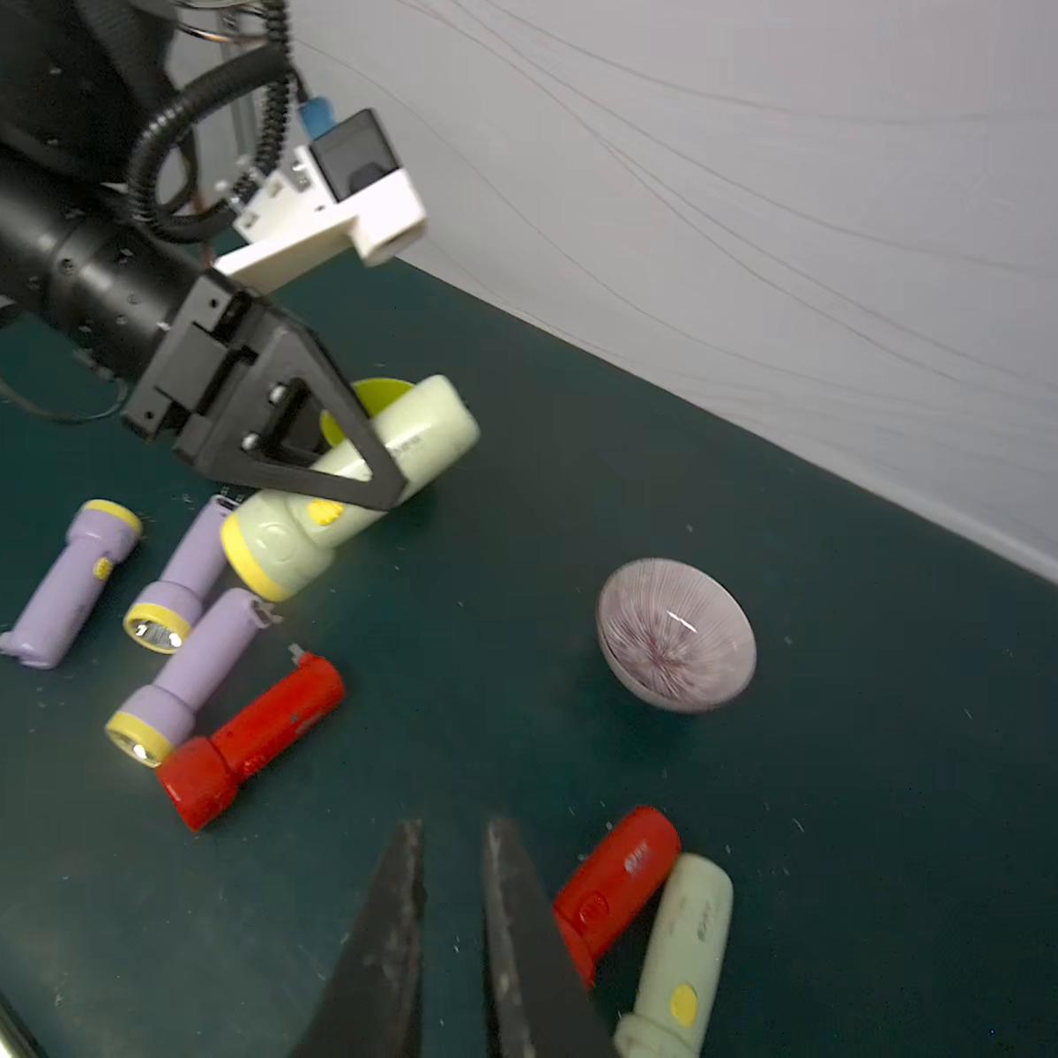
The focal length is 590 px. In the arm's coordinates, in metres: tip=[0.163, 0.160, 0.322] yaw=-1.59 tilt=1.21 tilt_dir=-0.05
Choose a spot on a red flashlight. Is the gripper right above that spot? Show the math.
Red flashlight: pixel (617, 879)
Spot straight below the gripper: (402, 1027)
Gap right in the picture ≈ 0.122 m
Gap up in the picture ≈ 0.062 m
Picture right, in the arm's axes = (cos(yaw), sin(yaw)) = (cos(-1.59), sin(-1.59)) = (-0.019, -1.000)
Picture up, in the arm's axes = (-sin(yaw), cos(yaw)) = (1.000, -0.019)
Move = gap right * picture right + gap up * picture up = 0.122 * (-0.019, -1.000) + 0.062 * (1.000, -0.019) = (0.060, -0.123) m
Target = tip + move = (0.163, 0.160) + (0.060, -0.123) = (0.223, 0.037) m
Length of the move = sqrt(0.060^2 + (-0.123)^2) = 0.137 m
Lined up (within 0.02 m)? 0.137 >= 0.02, so no
